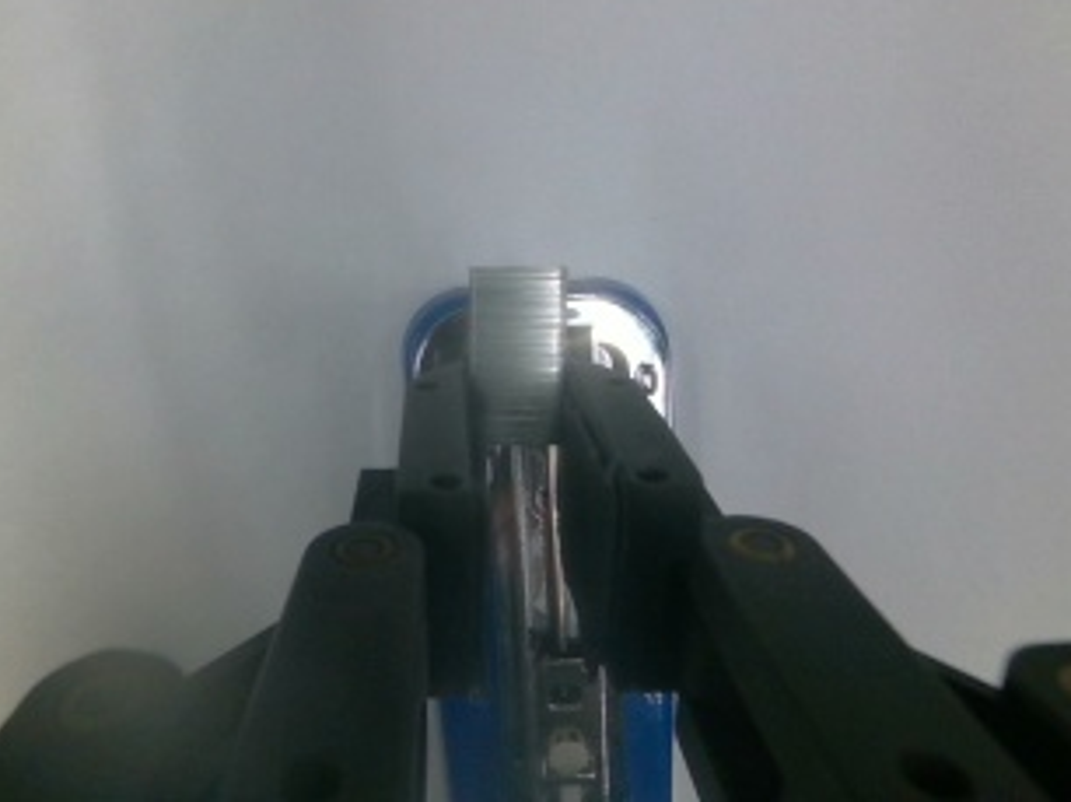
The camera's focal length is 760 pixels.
- Roughly how long would you say the staple strip is?
- 2.5 centimetres
- How wide does the hand have to open to take the staple strip?
- 1.4 centimetres
